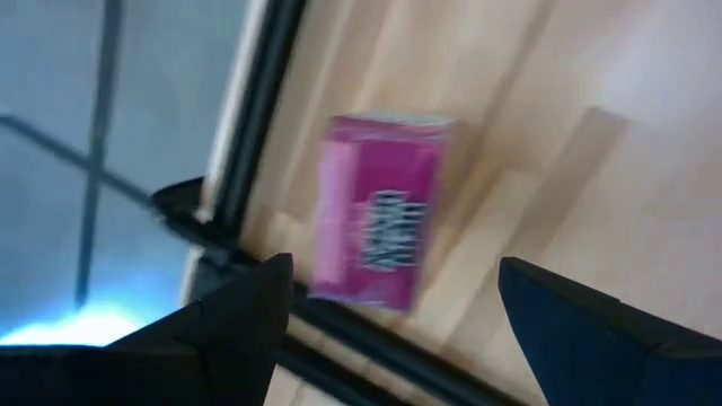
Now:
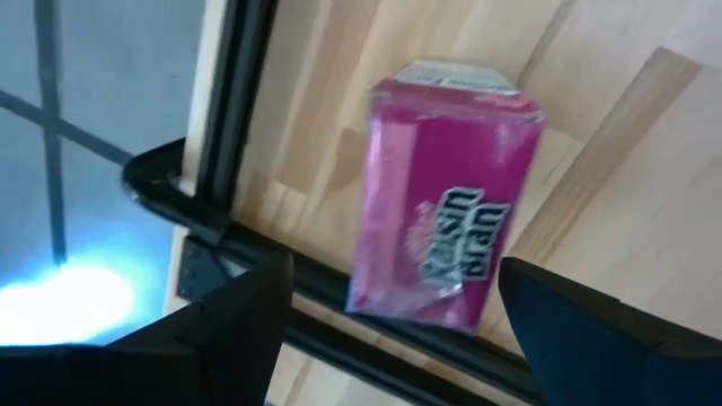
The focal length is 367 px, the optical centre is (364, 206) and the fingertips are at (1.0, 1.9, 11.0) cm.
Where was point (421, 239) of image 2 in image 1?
[361, 232]
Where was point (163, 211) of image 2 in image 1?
[181, 230]
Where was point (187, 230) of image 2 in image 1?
[201, 251]
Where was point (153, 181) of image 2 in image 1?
[176, 207]
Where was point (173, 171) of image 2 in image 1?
[192, 201]
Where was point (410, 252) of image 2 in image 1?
[354, 242]
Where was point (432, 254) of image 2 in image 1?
[370, 244]
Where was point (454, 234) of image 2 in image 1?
[385, 226]
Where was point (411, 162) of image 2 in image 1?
[355, 172]
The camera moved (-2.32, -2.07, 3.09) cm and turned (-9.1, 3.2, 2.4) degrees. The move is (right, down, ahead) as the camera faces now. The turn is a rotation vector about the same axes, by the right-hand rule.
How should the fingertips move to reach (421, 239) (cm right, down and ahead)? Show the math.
Match in image 1: (361, 232)
Lens distortion: small
With the camera's turn undone = (361, 232) rotated by (9.1, -3.2, -2.4) degrees = (340, 174)
Shift in x = 340 - 421 = -81 px
Pixels from centre = 340 - 364 = -24 px
Depth = (focal length * move right - pixels from centre * move ahead) / shift = (367 * (-2.32) - (-24) * 3.09) / (-81) = (-851.44 - (-74.16)) / (-81) = -777.28 / (-81) = 9.6 cm
Right of the camera = (x - centre x) * depth / focal length = (421 - 364) * 9.6 / 367 = 1.5 cm
Down from the camera = (y - centre y) * depth / focal length = (239 - 206) * 9.6 / 367 = 0.9 cm
From the fingertips = (right, down, depth) - fingertips = (1.5, 0.9, 9.6) - (1.0, 1.9, 11.0) = (0.5, -1.0, -1.4) cm
Between the fingers? maybe
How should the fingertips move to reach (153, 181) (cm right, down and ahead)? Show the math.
Match in image 1: (176, 207)
Lens distortion: small
With the camera's turn undone = (176, 207) rotated by (9.1, -3.2, -2.4) degrees = (146, 156)
Shift in y = 156 - 181 = -25 px
Pixels from centre = 156 - 206 = -50 px
Depth = (focal length * move down - pixels from centre * move ahead) / shift = (367 * (-2.07) - (-50) * 3.09) / (-25) = (-759.69 - (-154.5)) / (-25) = -605.19 / (-25) = 24.2 cm
Right of the camera = (x - centre x) * depth / focal length = (153 - 364) * 24.2 / 367 = -13.9 cm
Down from the camera = (y - centre y) * depth / focal length = (181 - 206) * 24.2 / 367 = -1.6 cm
From the fingertips = (right, down, depth) - fingertips = (-13.9, -1.6, 24.2) - (1.0, 1.9, 11.0) = (-14.9, -3.5, 13.2) cm
Between the fingers? no
